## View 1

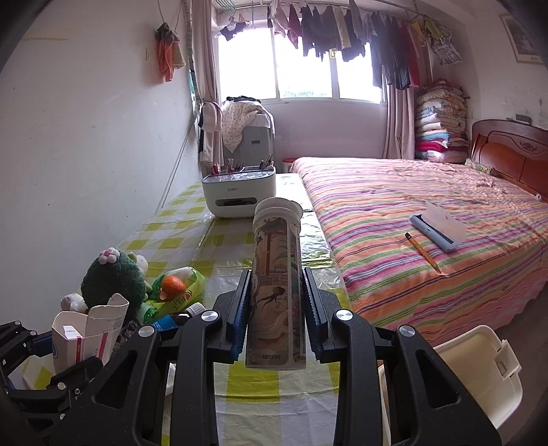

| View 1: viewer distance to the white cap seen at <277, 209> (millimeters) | 131 |
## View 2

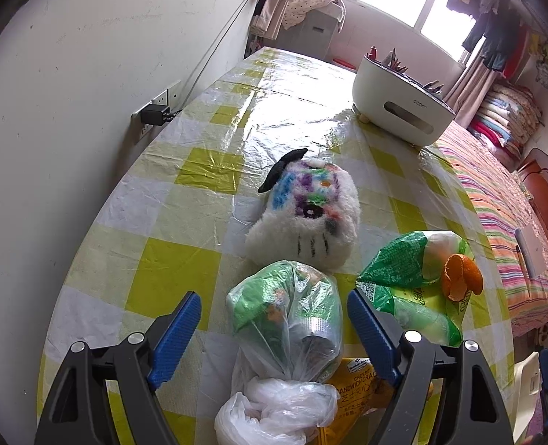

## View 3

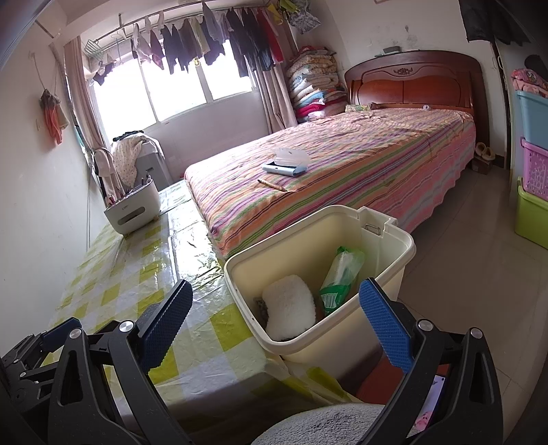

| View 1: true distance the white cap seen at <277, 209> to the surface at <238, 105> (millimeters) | 2160 |
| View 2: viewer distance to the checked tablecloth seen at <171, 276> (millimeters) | 135 |
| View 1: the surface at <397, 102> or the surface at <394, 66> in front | surface at <394, 66> |
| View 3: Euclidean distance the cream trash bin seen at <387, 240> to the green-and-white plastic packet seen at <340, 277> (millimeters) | 85 |
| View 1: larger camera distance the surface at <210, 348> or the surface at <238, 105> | surface at <238, 105> |
